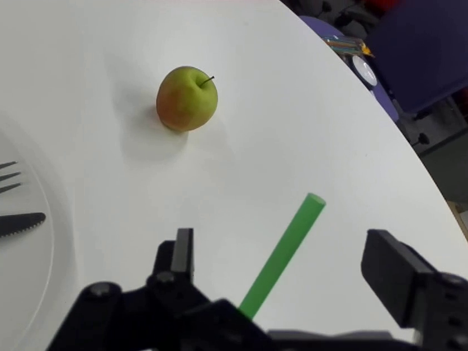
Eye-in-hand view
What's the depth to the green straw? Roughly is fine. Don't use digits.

Six inches.

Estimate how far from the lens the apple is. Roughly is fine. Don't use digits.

Sixteen inches.

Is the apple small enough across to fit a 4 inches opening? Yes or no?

Yes.

